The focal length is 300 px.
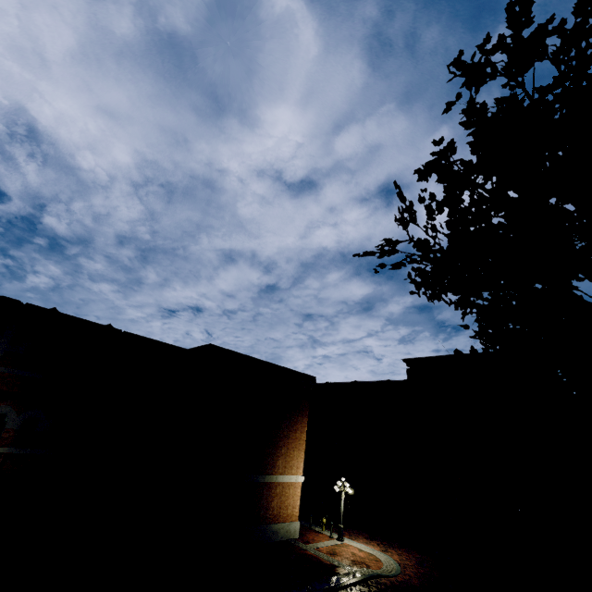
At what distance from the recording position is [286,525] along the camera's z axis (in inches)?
752

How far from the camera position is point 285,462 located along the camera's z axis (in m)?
20.3

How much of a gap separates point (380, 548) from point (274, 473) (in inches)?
355

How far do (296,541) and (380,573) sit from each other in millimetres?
5339

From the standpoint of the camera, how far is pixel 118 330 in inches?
578

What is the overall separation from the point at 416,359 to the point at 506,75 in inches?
1259

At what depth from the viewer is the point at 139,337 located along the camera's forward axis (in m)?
15.3

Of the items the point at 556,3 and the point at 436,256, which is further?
the point at 556,3

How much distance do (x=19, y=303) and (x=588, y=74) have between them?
57.4 ft

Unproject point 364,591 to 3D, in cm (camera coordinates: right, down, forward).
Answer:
(323, 1384, 1386)

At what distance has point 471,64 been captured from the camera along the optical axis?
2.89 metres

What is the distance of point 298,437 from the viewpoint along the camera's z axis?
848 inches

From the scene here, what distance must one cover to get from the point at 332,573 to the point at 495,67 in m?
20.2

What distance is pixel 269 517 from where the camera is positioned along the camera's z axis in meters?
18.5

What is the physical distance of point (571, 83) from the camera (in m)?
2.60

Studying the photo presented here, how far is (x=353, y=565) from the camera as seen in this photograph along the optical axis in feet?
53.4

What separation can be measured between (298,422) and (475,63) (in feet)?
73.2

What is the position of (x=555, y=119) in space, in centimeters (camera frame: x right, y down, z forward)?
(241, -164, 275)

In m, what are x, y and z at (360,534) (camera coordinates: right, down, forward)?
(4.89, 18.13, 22.53)
